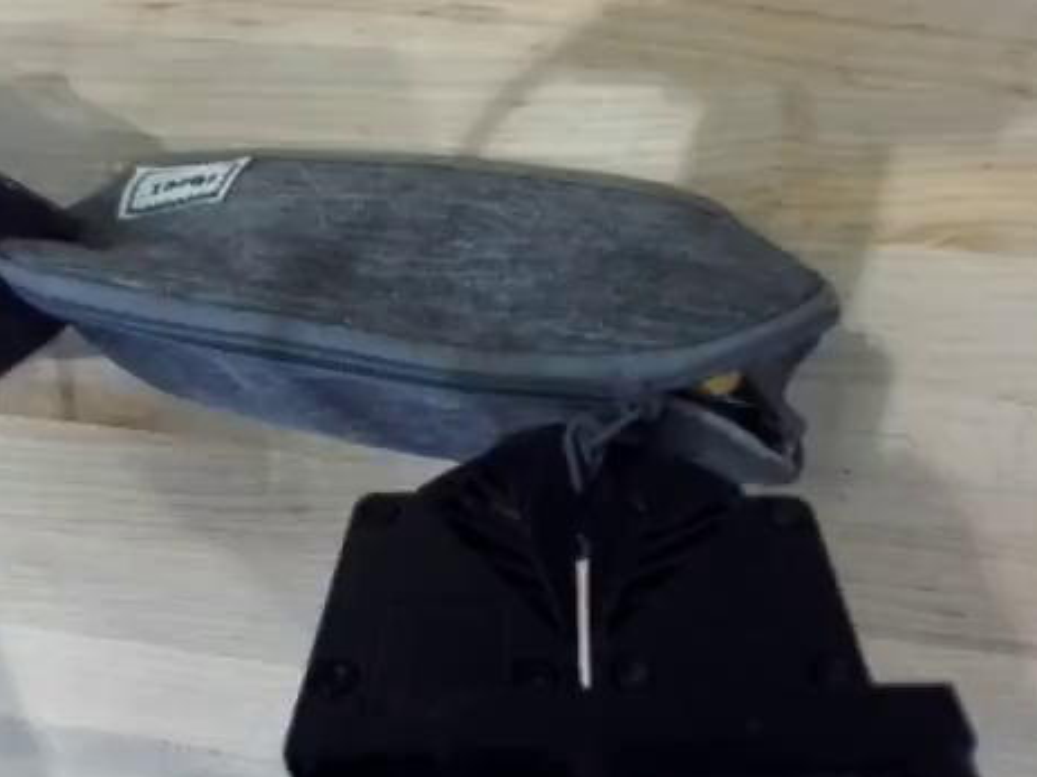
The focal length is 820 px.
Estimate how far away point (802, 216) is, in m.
0.255
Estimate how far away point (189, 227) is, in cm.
21.8
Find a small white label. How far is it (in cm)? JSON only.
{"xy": [175, 186], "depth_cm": 23.4}
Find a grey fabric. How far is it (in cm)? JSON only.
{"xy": [399, 303], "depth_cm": 19.7}
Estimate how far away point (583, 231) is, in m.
0.209
